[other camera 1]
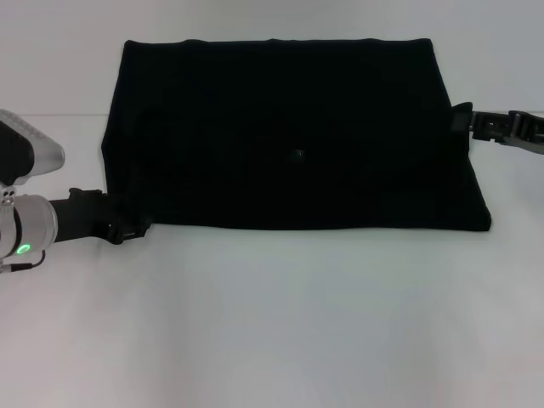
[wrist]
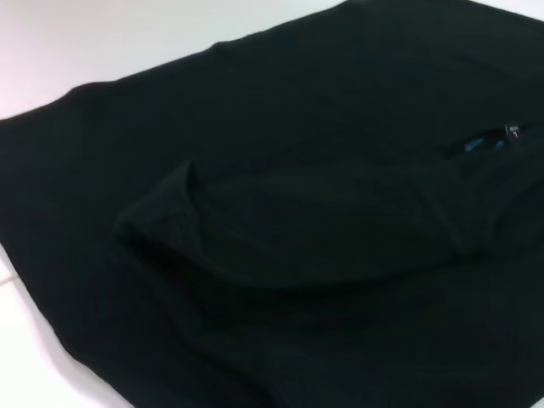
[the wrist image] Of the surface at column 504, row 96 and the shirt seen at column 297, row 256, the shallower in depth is the shirt seen at column 297, row 256.
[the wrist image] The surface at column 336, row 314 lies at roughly 0.260 m from the camera.
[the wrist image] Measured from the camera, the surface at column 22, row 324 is 0.259 m away.
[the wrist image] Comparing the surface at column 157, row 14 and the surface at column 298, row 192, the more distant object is the surface at column 157, row 14.
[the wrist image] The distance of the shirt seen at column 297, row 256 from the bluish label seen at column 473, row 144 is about 0.163 m.
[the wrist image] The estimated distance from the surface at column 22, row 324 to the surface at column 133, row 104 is 0.216 m.
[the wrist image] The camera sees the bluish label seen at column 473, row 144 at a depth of 0.360 m.
